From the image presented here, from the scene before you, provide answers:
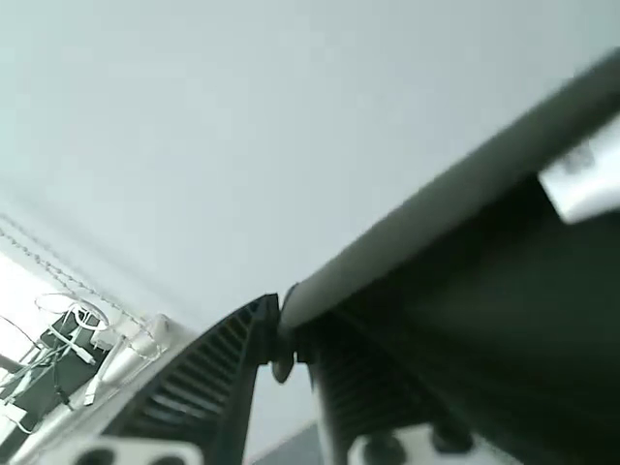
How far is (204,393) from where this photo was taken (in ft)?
0.302

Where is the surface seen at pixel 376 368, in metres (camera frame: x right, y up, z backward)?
(0.017, -0.032, -0.100)

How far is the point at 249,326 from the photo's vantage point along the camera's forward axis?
11.8 cm

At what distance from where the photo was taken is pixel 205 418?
8.6cm

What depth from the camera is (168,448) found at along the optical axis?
0.074m

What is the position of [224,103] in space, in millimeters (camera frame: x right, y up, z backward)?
(-60, 97, -340)

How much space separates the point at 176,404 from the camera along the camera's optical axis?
0.088 meters

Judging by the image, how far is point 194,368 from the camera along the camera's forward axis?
9.9 cm

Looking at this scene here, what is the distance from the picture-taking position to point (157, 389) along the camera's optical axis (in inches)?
3.59

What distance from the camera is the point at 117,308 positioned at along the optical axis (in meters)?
0.433

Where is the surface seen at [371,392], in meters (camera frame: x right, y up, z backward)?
(0.014, -0.034, -0.092)

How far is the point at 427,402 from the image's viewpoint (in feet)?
0.292

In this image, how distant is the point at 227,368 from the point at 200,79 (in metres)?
0.278
